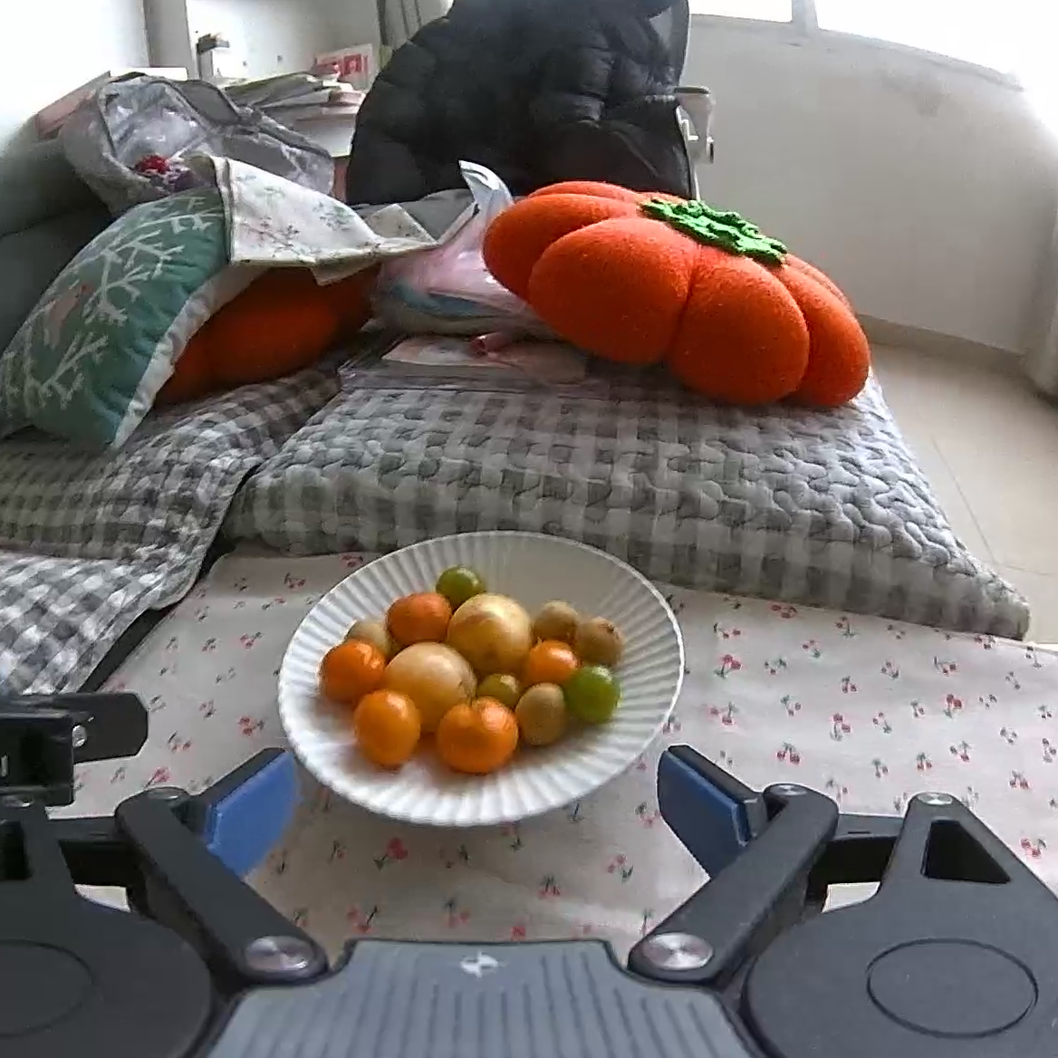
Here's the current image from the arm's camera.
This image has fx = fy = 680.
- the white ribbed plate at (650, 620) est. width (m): 0.206
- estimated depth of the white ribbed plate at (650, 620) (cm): 35.5
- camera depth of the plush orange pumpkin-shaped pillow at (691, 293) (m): 0.450
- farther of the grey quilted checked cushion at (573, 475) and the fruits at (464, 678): grey quilted checked cushion
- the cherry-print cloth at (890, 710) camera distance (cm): 33.6
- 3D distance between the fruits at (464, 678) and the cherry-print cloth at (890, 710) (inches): 9.8
